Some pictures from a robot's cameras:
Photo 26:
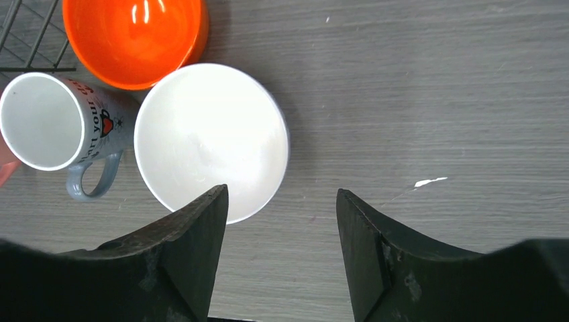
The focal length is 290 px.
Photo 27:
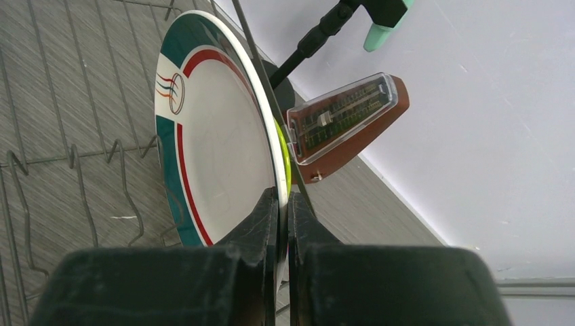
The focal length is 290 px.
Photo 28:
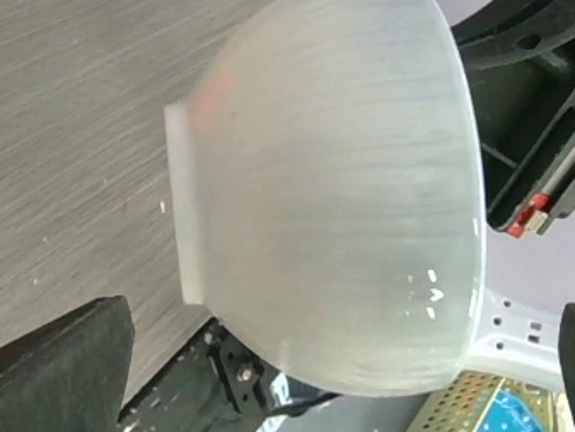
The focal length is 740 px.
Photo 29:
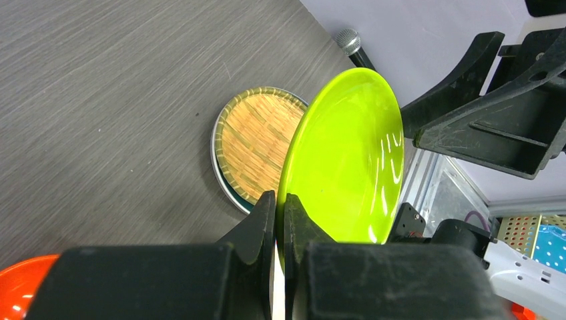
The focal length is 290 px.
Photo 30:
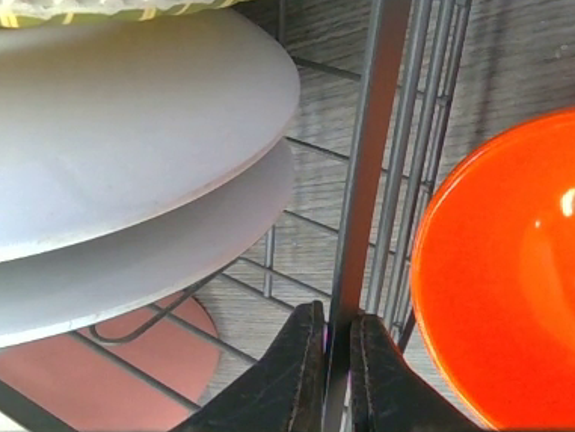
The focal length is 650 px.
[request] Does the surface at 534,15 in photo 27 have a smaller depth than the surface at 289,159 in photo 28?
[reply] nope
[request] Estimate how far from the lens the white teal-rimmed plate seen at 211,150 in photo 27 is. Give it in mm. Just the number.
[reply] 229
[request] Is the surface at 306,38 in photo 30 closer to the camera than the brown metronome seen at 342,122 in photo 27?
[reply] yep
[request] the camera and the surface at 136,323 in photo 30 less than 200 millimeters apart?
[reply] nope
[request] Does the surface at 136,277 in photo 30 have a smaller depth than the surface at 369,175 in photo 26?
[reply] yep
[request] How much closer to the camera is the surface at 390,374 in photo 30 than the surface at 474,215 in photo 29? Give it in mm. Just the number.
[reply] 592
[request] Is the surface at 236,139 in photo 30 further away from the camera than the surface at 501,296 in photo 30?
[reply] nope
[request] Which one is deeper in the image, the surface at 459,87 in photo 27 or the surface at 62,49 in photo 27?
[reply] surface at 459,87 in photo 27
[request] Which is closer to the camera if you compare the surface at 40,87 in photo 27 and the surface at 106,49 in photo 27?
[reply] surface at 40,87 in photo 27
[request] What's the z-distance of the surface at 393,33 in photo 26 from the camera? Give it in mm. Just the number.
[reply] 240
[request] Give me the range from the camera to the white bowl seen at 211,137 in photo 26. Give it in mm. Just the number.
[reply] 235
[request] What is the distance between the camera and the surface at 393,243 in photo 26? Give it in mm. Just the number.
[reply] 77
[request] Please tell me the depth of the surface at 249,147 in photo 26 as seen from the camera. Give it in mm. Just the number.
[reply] 227
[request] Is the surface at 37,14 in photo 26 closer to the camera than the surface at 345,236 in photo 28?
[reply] nope
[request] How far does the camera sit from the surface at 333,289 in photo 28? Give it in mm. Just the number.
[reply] 168
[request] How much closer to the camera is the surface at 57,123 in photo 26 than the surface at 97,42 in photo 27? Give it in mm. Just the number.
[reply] 115
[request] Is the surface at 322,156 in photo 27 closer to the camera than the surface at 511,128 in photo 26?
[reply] nope
